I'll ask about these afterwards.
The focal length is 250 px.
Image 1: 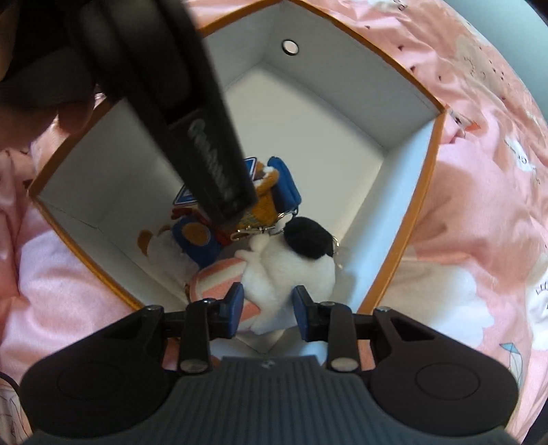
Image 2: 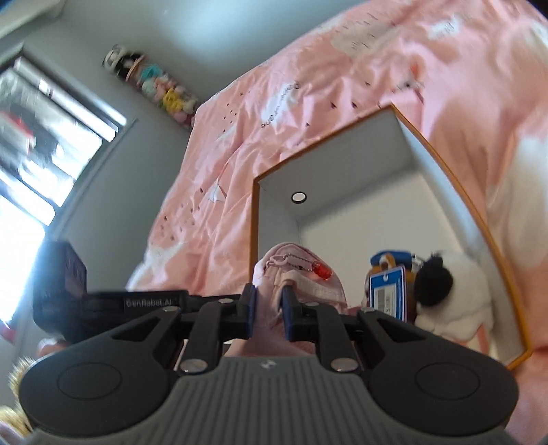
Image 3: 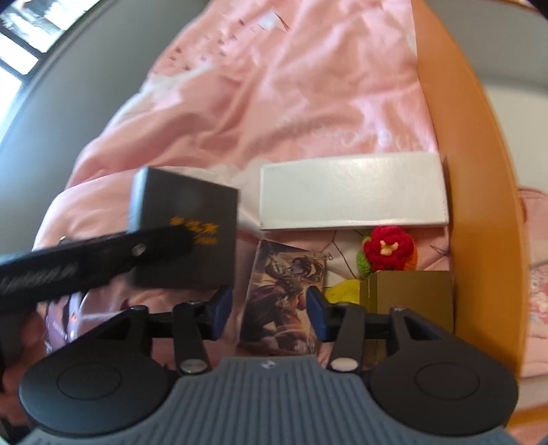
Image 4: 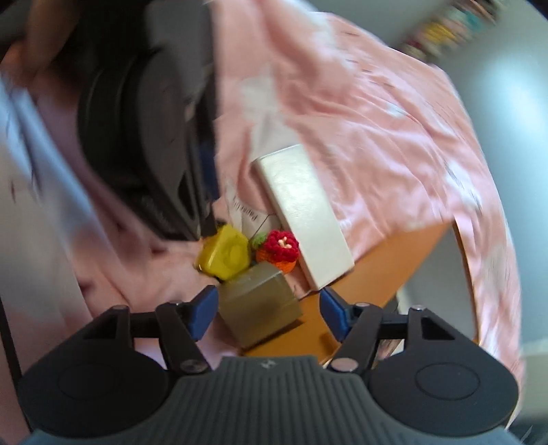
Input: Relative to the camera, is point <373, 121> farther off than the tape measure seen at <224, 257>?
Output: Yes
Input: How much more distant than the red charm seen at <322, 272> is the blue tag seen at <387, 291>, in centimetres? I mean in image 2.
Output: ~5.1 cm
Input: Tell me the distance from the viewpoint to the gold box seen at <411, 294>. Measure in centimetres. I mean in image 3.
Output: ~14.1 cm
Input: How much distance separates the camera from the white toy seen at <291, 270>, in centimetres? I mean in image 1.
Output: ~15.8 cm
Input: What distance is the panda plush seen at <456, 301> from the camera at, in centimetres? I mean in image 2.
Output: ~14.6 cm
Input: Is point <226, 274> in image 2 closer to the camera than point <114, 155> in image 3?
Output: No
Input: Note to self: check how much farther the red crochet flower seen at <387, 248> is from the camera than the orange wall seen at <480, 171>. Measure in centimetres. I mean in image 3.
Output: ~6.1 cm
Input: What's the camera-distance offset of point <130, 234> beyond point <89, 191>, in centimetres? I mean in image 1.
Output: ~4.8 cm
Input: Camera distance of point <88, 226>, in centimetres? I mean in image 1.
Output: ~18.9 cm
